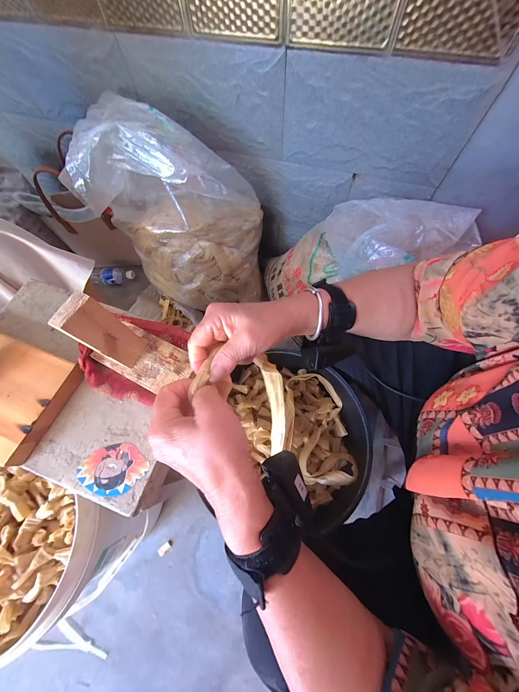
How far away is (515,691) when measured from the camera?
14.9cm

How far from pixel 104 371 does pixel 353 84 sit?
0.72m

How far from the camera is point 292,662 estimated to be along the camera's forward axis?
0.553 feet

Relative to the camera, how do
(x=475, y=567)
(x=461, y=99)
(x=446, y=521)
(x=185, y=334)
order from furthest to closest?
(x=461, y=99), (x=185, y=334), (x=446, y=521), (x=475, y=567)

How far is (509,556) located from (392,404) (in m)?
0.23

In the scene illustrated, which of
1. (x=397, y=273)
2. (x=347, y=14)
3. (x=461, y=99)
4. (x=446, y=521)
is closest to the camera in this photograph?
(x=446, y=521)

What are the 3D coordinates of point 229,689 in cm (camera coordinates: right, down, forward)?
(-6.6, 74.7, 51.9)

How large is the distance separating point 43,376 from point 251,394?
315 millimetres

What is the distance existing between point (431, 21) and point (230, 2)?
1.152 ft

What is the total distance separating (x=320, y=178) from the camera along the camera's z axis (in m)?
0.66

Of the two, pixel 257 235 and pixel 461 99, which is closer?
pixel 461 99

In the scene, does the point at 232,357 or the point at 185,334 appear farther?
the point at 185,334

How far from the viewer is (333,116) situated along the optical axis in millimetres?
534

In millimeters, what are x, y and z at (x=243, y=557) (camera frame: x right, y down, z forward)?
(-12, 155, 175)

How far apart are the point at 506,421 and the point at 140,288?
1.04m

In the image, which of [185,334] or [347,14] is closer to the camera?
[185,334]

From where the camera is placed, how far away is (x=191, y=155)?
0.55 m

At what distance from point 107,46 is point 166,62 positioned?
0.14 m

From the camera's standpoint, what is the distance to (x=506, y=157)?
0.53 m

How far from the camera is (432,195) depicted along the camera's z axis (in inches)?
24.37

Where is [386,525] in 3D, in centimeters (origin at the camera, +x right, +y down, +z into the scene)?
(19.8, 28.0, 37.2)

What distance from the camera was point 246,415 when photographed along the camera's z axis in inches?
16.73

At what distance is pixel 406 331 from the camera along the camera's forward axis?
320 millimetres
